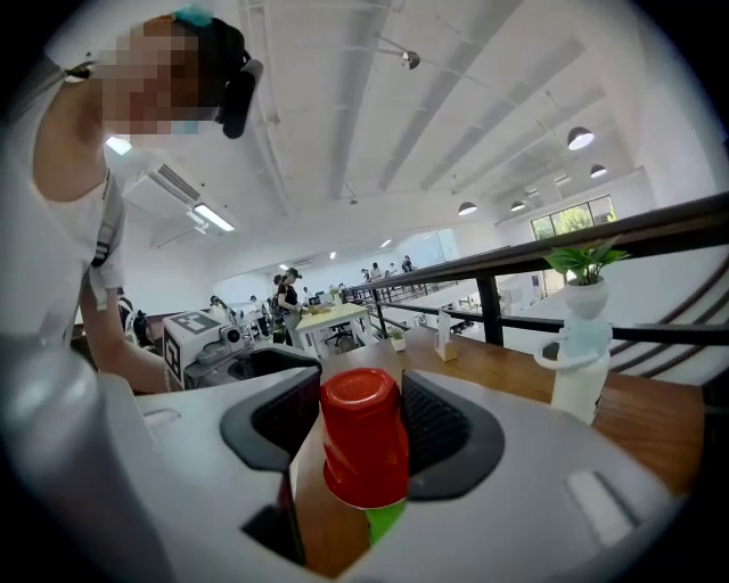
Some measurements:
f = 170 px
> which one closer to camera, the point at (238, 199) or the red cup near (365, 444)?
red cup near (365, 444)
